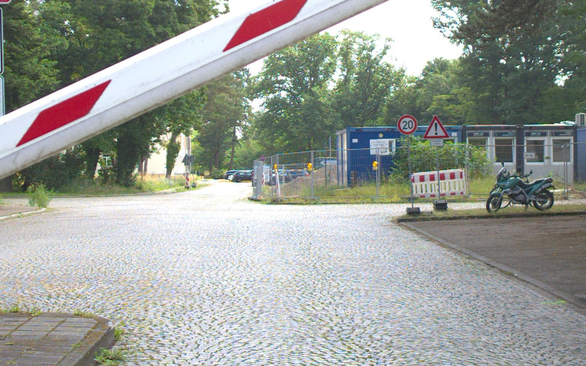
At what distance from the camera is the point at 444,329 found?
13.7 meters

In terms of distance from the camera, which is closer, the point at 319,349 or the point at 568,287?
the point at 319,349

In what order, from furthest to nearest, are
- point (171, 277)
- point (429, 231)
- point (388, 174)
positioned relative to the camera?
point (388, 174) > point (429, 231) > point (171, 277)

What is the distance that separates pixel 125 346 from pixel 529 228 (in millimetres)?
22839

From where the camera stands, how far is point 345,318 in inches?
566

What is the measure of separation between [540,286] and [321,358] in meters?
8.28

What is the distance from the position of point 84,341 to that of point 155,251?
13.4m

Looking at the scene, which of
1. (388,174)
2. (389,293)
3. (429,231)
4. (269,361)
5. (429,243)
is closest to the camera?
(269,361)

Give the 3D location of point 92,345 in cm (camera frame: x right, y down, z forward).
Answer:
(-154, 125, 1043)

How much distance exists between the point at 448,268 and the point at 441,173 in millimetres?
29056

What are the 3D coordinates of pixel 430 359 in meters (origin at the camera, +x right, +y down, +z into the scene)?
(1.15, 1.46, 11.41)

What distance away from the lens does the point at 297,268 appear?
68.6 feet

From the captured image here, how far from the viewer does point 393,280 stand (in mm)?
19101

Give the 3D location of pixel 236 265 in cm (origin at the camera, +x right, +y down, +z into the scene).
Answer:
(-89, 128, 2124)

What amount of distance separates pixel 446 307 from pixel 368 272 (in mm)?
4719

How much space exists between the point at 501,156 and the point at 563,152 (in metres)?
2.61

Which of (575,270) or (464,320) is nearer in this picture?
(464,320)

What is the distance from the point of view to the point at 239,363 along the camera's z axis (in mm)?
10839

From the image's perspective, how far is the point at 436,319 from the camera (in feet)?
47.4

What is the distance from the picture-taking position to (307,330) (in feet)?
43.4

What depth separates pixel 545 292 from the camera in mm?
18205

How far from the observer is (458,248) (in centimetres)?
2730

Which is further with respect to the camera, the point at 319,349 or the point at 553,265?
the point at 553,265
